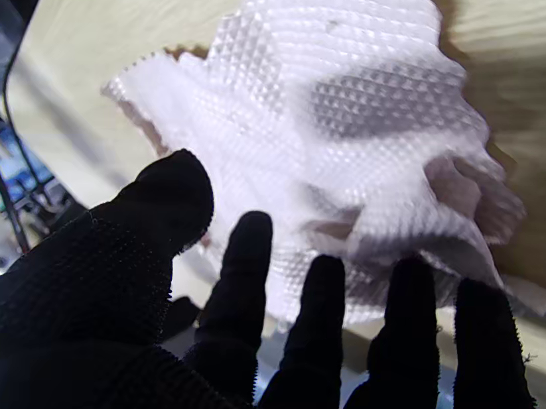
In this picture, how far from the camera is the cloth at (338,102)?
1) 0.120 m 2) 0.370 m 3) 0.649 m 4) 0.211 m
1) 0.120 m
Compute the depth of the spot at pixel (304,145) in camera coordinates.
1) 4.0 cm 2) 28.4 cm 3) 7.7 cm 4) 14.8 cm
4) 14.8 cm
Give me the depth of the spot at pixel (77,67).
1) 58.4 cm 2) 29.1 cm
2) 29.1 cm
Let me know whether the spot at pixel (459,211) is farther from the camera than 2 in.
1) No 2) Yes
2) Yes
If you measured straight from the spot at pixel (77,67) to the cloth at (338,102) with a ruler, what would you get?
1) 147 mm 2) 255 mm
2) 255 mm
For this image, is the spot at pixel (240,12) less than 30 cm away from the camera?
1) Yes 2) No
1) Yes
